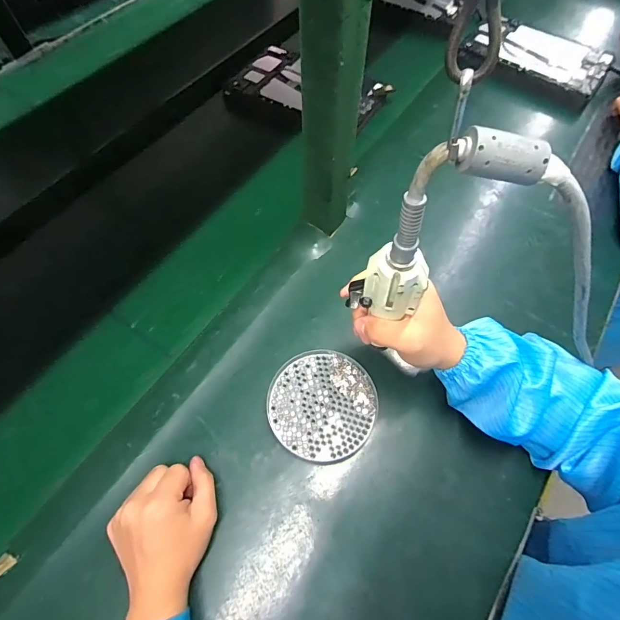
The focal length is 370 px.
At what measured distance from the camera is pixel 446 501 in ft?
1.21

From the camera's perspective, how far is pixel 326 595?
13.04 inches

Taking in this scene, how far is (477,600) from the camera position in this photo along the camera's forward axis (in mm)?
333

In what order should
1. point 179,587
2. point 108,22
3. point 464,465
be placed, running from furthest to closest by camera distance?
1. point 108,22
2. point 464,465
3. point 179,587

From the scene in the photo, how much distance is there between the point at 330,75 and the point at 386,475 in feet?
1.23

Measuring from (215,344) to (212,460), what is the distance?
12.5cm

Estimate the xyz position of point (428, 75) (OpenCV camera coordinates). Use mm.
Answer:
(213, -419, 664)

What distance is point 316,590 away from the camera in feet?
1.09

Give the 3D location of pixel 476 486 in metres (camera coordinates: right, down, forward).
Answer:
(0.165, 0.176, 0.373)

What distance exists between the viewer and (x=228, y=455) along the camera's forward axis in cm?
38.8

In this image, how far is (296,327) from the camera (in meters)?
0.45

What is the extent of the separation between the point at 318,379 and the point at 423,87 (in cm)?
55.8

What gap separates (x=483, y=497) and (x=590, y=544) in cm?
9.6

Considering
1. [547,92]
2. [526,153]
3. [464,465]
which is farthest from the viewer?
[547,92]

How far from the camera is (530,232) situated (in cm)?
52.2

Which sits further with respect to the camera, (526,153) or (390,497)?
(390,497)

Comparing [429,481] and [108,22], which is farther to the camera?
[108,22]

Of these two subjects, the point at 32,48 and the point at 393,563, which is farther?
the point at 32,48

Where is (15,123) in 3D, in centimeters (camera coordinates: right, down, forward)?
(-49.8, -31.6, 63.4)

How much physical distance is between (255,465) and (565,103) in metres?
0.75

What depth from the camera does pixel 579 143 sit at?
0.61 metres

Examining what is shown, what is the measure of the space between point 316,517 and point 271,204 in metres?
0.41

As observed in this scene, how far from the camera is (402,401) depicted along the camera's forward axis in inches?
15.76
